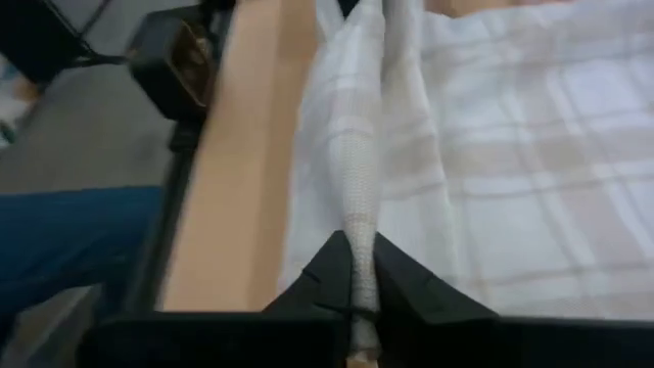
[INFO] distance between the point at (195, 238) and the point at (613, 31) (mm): 271
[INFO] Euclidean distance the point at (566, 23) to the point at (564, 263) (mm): 154
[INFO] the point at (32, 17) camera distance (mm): 1640
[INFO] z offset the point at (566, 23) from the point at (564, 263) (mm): 65
